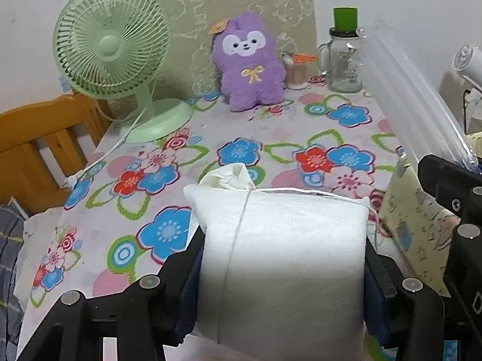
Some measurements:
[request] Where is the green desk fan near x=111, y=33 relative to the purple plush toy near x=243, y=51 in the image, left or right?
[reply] left
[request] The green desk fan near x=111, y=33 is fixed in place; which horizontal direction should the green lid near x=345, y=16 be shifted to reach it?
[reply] left
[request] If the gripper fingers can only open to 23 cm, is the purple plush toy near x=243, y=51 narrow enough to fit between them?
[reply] yep
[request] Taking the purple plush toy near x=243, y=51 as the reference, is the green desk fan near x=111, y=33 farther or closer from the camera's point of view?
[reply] closer
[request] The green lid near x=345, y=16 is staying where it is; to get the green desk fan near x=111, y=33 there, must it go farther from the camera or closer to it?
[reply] farther
